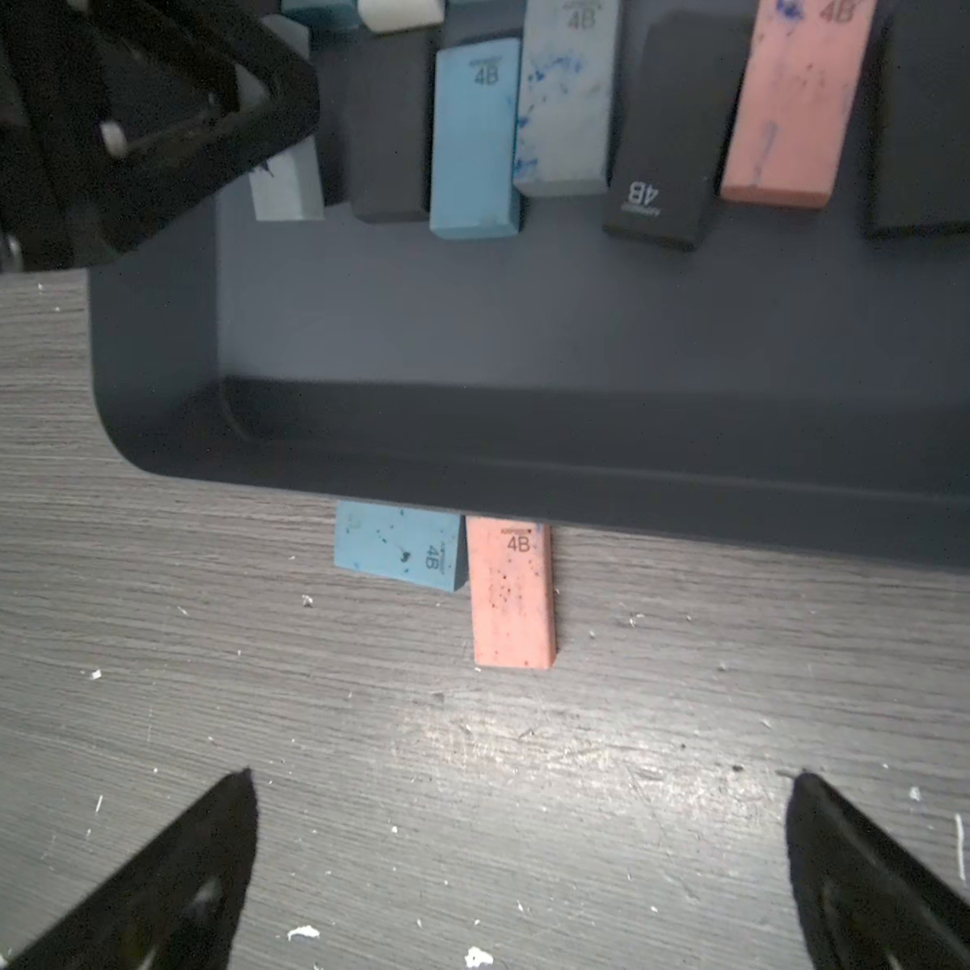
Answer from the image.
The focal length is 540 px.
Give the along-axis distance from the fingertip plane to the blue eraser seen at (474, 200).
Estimated 10.7cm.
Give the along-axis distance from the fingertip plane to the dark eraser seen at (695, 45).
Estimated 10.3cm.
L/R offset to the dark eraser seen at (695, 45) from the tips?
3.9cm right or so.
Checking alignment with the blue eraser seen at (474, 200): does the arm go left or right?
Left.
